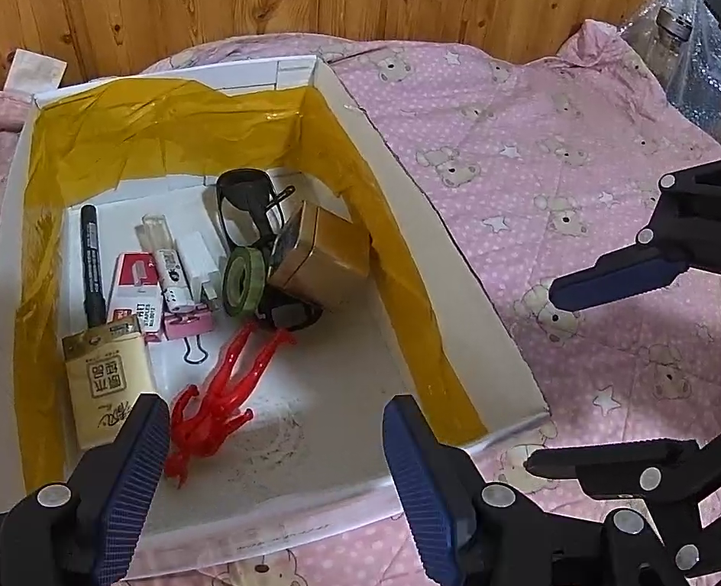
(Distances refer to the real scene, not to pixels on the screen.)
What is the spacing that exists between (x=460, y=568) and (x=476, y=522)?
0.033 ft

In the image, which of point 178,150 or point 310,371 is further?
point 178,150

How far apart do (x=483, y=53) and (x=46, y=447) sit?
0.680 meters

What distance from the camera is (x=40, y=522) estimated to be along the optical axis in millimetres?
59

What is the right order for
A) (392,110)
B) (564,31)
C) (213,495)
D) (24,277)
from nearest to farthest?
(24,277), (213,495), (392,110), (564,31)

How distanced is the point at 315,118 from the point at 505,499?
12.88 inches

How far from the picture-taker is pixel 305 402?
0.291 metres

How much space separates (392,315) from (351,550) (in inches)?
5.95

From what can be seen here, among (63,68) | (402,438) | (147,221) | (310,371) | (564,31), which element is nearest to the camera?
(402,438)

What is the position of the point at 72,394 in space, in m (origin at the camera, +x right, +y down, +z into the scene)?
(-0.168, 0.062, 0.235)

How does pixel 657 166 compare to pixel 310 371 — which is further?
pixel 657 166

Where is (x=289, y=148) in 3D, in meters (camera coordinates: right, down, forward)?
(-0.060, -0.127, 0.395)

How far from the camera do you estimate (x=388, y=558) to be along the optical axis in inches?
9.52

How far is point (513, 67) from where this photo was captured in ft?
2.024

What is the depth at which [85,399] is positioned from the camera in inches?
9.22

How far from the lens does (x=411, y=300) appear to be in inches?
10.93

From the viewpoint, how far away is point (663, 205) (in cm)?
16.1

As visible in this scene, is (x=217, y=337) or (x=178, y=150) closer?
(x=217, y=337)

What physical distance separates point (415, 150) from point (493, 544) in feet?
1.434

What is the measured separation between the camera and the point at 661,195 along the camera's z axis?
16.4 cm

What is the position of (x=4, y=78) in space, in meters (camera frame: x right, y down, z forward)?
(-0.380, -0.241, 0.366)

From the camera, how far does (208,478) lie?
24.9 centimetres

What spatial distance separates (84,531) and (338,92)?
1.017ft
